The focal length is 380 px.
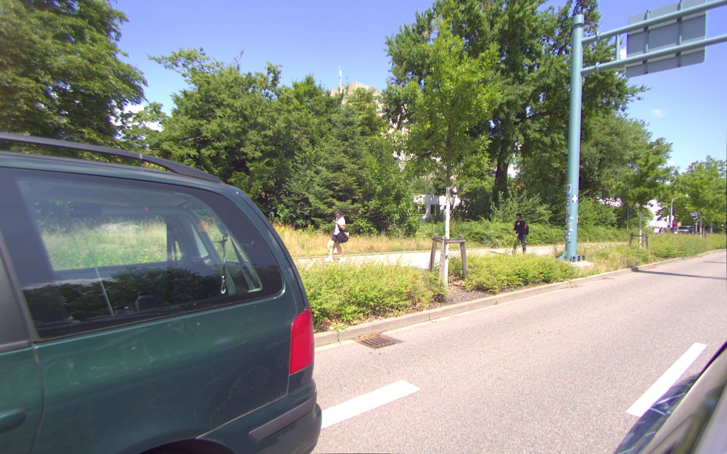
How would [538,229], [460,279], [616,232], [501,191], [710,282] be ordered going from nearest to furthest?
[460,279]
[710,282]
[538,229]
[501,191]
[616,232]

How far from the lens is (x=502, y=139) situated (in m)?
23.9

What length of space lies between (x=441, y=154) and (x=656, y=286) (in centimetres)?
650

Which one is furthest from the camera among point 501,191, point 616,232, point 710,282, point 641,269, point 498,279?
point 616,232

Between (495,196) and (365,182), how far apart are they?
10.9 m

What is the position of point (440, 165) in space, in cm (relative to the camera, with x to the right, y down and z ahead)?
(171, -114, 784)

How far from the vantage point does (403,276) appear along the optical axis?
6721 mm

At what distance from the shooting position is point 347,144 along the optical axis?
19829mm

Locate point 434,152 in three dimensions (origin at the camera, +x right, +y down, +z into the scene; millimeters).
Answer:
(1589, -1426, 7930)

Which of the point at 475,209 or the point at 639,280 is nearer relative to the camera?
the point at 639,280

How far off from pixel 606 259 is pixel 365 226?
32.3 ft

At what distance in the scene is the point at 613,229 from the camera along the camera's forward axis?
100.0 feet

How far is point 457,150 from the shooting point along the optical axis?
8705 millimetres

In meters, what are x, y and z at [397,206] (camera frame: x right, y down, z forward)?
(1.91, -0.75, 18.40)

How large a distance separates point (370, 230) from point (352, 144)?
14.8 ft

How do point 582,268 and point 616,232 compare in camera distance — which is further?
point 616,232

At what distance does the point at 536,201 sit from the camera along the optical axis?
22717 mm

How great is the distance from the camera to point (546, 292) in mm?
8452

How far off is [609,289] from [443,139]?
5.34 metres

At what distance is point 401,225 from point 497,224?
18.4 feet

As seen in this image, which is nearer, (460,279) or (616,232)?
(460,279)

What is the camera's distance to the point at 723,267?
1388cm

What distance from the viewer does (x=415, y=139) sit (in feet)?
25.2
